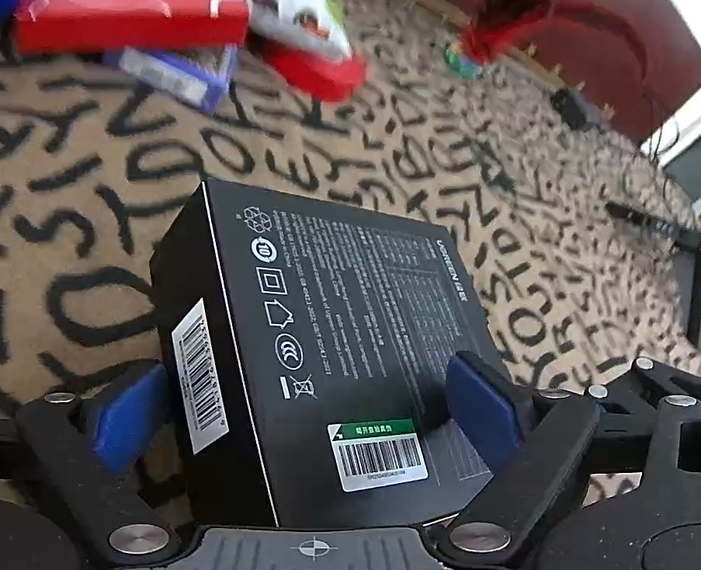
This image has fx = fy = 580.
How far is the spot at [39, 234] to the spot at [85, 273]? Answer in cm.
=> 2.0 cm.
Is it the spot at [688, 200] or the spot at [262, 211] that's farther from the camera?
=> The spot at [688, 200].
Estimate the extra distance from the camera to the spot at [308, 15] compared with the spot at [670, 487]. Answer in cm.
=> 21.8 cm.
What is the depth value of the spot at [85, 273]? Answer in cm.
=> 17.2 cm.
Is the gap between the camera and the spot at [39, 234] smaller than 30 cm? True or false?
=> True.
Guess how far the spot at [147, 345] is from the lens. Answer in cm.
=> 17.4 cm.
